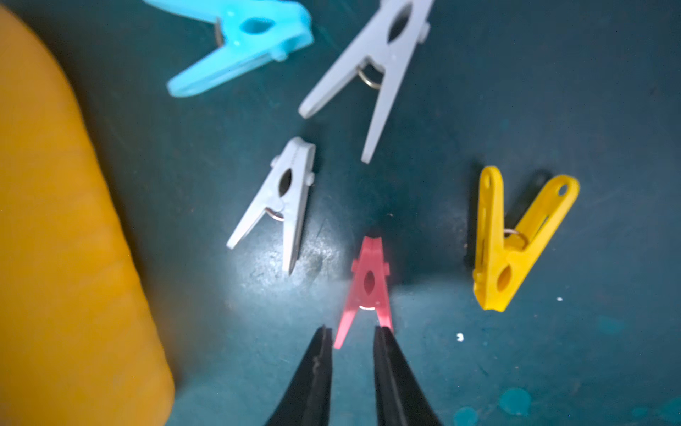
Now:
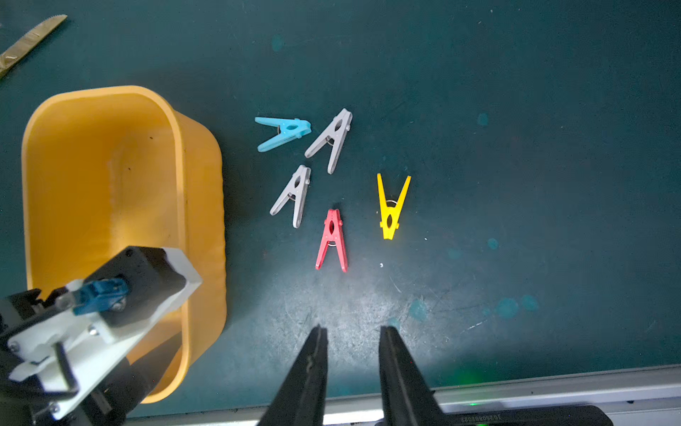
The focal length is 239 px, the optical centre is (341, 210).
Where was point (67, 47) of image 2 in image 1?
out of view
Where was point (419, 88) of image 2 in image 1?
out of view
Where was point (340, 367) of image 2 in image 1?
out of view
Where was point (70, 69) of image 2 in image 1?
out of view
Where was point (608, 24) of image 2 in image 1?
out of view
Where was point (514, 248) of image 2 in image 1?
out of view
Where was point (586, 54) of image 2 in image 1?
out of view
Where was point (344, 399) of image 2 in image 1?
out of view
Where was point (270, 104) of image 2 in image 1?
out of view
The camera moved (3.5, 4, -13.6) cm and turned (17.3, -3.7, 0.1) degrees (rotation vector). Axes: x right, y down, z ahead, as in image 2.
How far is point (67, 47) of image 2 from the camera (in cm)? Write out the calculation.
In image 1: out of view, so can't triangulate
Estimated depth ≈ 28.9 cm
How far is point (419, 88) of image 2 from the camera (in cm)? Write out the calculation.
In image 1: out of view, so can't triangulate
Estimated depth ≈ 22.5 cm
